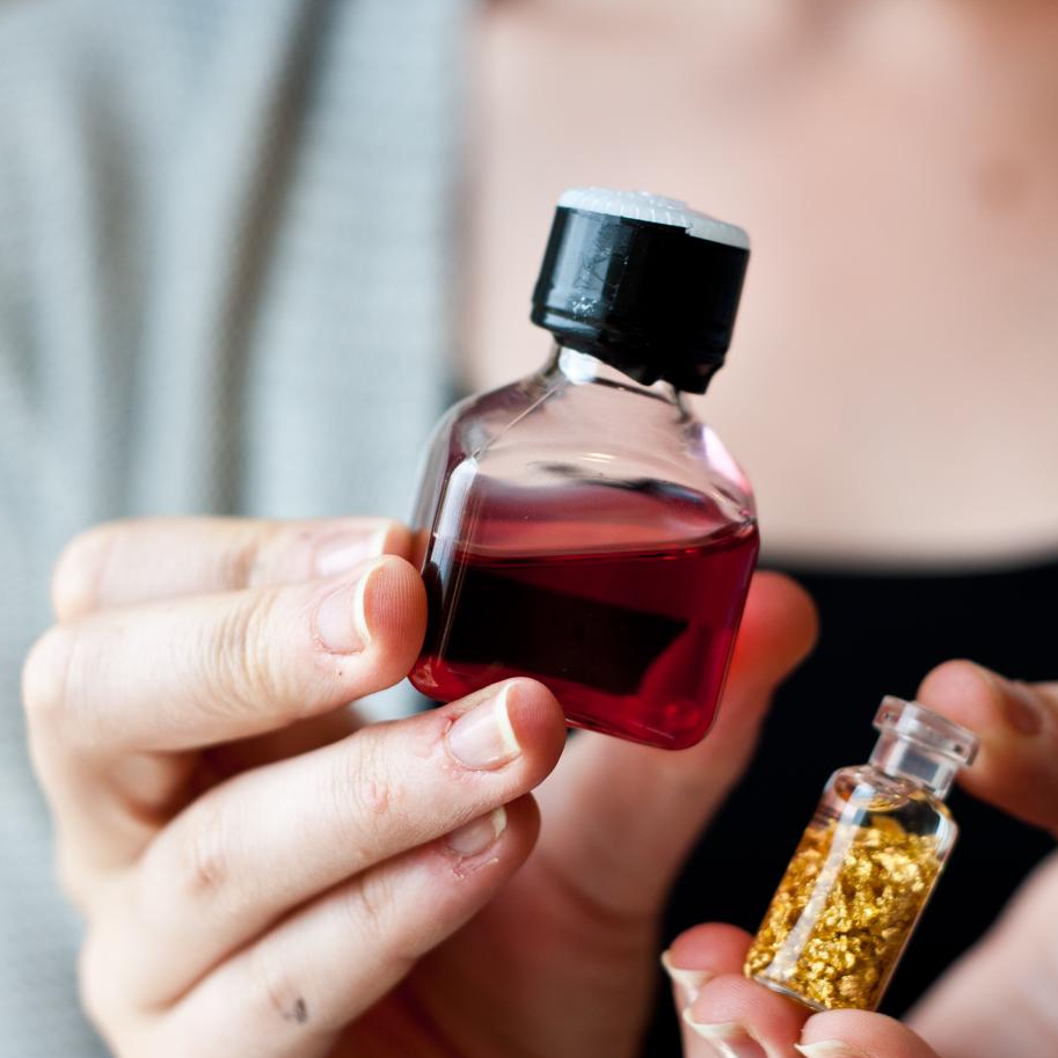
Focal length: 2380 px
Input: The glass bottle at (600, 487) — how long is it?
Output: 3 inches
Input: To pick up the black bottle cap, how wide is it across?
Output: 1 inch
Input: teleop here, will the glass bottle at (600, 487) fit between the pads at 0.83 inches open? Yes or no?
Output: no
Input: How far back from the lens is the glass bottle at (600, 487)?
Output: 12 inches
